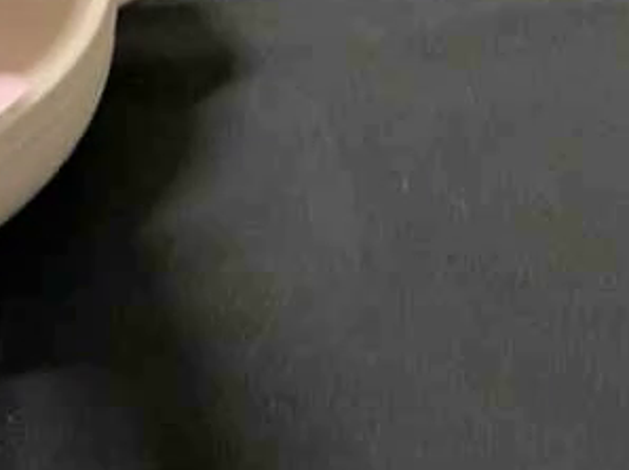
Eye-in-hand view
Operator: How far apart are the point at 34,340 and the point at 323,277 in real space, point to point?
a. 70 millimetres
b. 149 millimetres
c. 315 millimetres
d. 33 millimetres
Robot: a
Operator: Give the depth of the point at 34,340 relative to the camera.
a. 97 millimetres
b. 44 millimetres
c. 212 millimetres
Robot: c
Operator: I'd like the distance from the camera to the point at 323,277.
a. 335 millimetres
b. 144 millimetres
c. 220 millimetres
Robot: c
Operator: Please report the distance between the lens and the point at 220,308.
a. 215 millimetres
b. 142 millimetres
Robot: a
Operator: does the point at 330,228 sit closer to the lens than the point at 473,13 does
a. Yes
b. No
Robot: a
